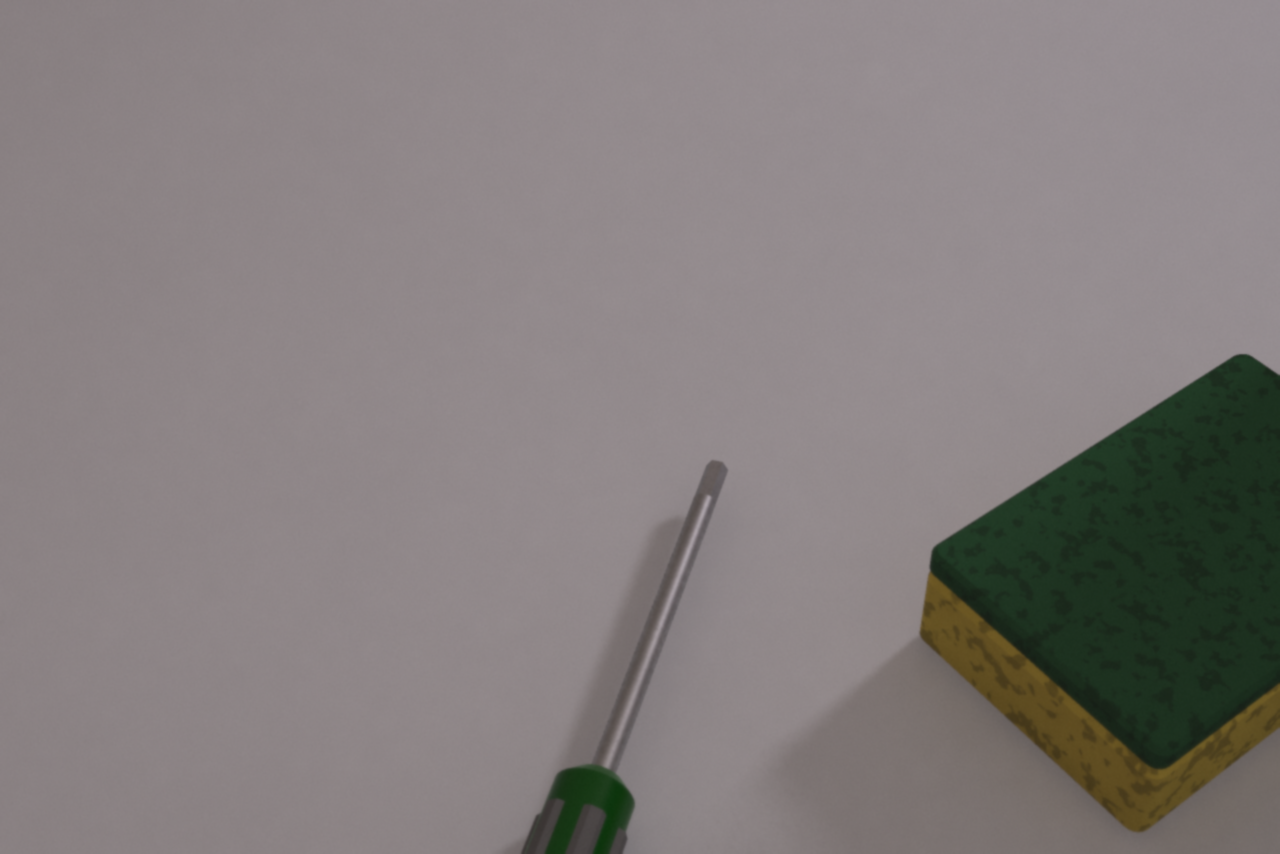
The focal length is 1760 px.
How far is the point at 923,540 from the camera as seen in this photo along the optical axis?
35.9 cm

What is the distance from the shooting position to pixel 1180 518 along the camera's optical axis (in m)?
0.326

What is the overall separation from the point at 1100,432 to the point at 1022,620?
0.082 meters

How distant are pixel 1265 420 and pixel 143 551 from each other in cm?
22.6

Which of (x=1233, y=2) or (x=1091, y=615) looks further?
(x=1233, y=2)

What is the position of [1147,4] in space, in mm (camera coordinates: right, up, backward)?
(143, 119, -494)

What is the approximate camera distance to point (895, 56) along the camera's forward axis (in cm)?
47.9

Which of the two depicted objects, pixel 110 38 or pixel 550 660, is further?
pixel 110 38

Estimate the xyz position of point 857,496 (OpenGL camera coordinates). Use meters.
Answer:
(0.045, -0.015, -0.367)

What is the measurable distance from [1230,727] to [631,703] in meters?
0.105

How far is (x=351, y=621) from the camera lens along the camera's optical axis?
1.139 feet

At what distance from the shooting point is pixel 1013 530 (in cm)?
32.5

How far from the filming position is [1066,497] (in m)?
0.330

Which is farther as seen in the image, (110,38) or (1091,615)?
(110,38)

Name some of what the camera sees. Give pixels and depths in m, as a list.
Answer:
- sponge (1132, 598): 0.313 m

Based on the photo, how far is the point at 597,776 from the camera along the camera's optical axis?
30.3 cm

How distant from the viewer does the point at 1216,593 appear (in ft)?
1.028

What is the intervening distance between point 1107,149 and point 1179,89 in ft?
0.114
